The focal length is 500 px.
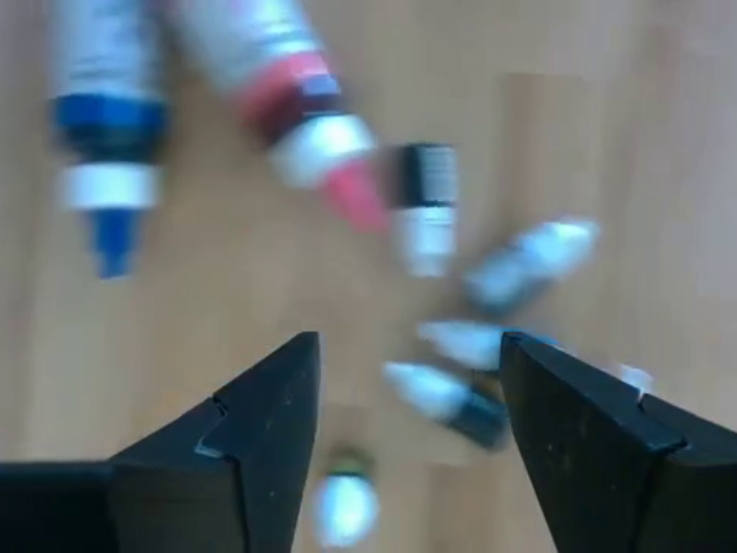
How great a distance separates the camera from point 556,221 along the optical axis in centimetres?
18.9

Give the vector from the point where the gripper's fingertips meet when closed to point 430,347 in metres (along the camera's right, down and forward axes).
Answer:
(0.012, 0.009, 0.083)

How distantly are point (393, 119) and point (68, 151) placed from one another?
0.12 metres

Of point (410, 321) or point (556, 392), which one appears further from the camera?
point (410, 321)

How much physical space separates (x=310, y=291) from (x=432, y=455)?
0.08 m

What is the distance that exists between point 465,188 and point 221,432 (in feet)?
0.48

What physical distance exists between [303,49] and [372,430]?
5.48 inches

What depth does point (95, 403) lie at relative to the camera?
0.651 feet

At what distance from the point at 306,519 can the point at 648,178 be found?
0.611ft

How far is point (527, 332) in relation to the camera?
19.1 centimetres

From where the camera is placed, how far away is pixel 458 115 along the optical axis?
18.9cm

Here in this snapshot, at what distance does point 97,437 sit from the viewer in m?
0.20

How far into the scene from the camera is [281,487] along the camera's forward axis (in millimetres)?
78

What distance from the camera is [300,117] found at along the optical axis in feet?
0.53

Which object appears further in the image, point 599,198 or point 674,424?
point 599,198

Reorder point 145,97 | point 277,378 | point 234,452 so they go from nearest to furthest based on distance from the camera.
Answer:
point 234,452
point 277,378
point 145,97

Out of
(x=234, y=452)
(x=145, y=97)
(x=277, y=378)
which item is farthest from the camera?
(x=145, y=97)

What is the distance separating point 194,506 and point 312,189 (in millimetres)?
153

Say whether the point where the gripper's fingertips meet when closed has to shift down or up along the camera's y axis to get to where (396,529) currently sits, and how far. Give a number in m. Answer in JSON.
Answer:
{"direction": "down", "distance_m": 0.081}

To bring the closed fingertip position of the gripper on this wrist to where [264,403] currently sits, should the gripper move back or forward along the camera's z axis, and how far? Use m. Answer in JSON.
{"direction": "back", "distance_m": 0.036}

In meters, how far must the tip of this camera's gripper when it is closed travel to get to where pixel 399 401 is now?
0.09

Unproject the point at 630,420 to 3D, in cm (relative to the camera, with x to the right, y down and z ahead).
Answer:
(3.5, 1.9, 6.6)

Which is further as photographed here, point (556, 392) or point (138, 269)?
point (138, 269)

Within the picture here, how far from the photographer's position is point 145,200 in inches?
7.31

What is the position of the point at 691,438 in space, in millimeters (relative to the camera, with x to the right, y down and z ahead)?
(40, 20, 61)

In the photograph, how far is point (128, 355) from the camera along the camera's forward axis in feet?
0.65

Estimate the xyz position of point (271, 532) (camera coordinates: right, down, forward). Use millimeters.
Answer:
(-14, 37, 73)
